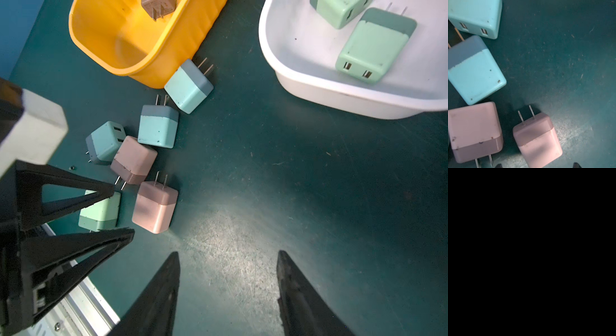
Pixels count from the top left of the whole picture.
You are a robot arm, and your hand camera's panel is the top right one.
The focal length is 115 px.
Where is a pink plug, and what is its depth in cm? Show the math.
Pixel: (537, 141)
Edges: (517, 146), (553, 126)
Apparent span = √((553 − 517)² + (146 − 126)²) = 41 px
True span ≈ 3.9 cm
Distance from the camera = focal length × true span / apparent span = 115 × 3.9 / 41 = 10.9 cm
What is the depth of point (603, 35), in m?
0.151
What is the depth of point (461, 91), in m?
0.096
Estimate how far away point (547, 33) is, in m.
0.135
